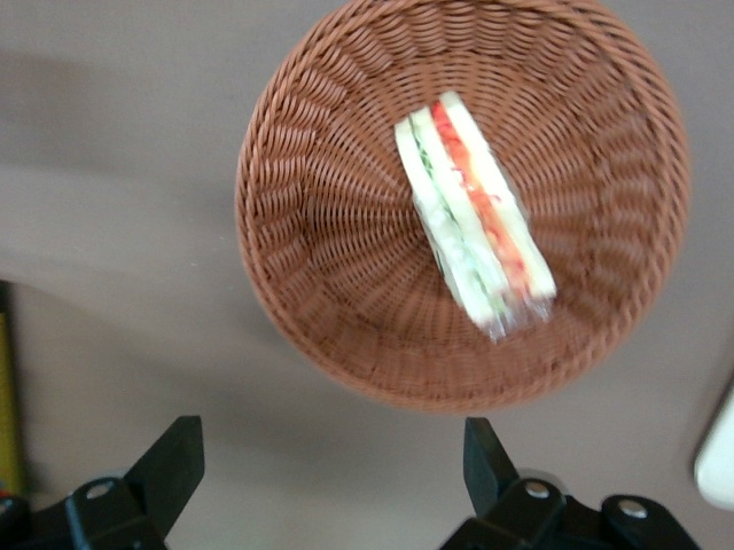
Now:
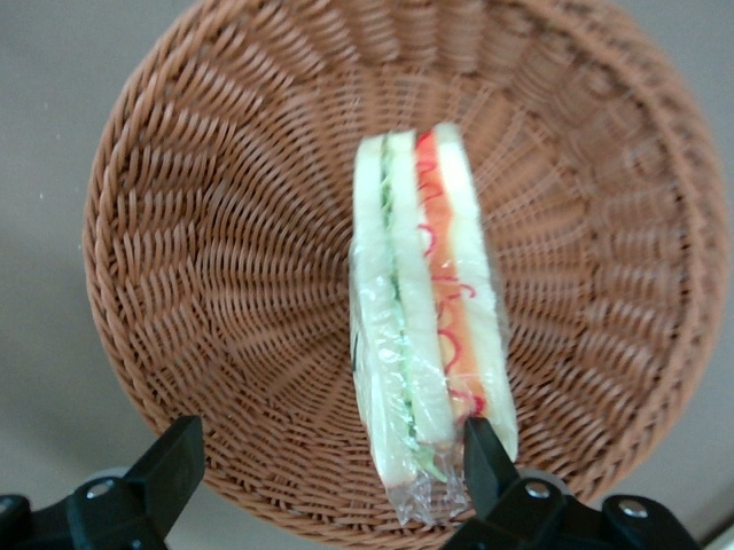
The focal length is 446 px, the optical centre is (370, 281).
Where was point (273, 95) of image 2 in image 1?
[321, 126]
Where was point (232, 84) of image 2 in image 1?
[295, 130]
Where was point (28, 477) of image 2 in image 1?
[256, 465]
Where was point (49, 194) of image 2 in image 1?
[199, 260]
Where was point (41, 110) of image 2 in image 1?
[175, 206]
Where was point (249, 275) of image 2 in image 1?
[353, 252]
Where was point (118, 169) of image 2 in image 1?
[253, 214]
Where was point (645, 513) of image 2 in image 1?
on the gripper
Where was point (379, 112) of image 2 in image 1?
[394, 104]
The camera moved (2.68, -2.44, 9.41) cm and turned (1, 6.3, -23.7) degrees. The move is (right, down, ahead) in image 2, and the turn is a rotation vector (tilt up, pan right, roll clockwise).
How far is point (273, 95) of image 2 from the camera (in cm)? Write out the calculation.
Same point in image 1: (321, 126)
Lens distortion: small
With the camera's turn undone = (321, 126) rotated by (-1, -6.3, 23.7) degrees = (338, 116)
Disparity in x = 338 - 273 = 65 px
Pixels from centre = 338 - 370 = -32 px
Depth = (focal length * move right - pixels from centre * move ahead) / disparity = (446 * 2.68 - (-32) * 9.41) / 65 = (1195.28 - (-301.12)) / 65 = 1496.4 / 65 = 23.0 cm
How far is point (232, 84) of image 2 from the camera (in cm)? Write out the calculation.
Same point in image 1: (295, 130)
Lens distortion: small
With the camera's turn undone = (295, 130) rotated by (-1, -6.3, 23.7) degrees = (312, 108)
Disparity in x = 312 - 232 = 80 px
Pixels from centre = 312 - 370 = -58 px
Depth = (focal length * move right - pixels from centre * move ahead) / disparity = (446 * 2.68 - (-58) * 9.41) / 80 = (1195.28 - (-545.78)) / 80 = 1741.06 / 80 = 21.8 cm
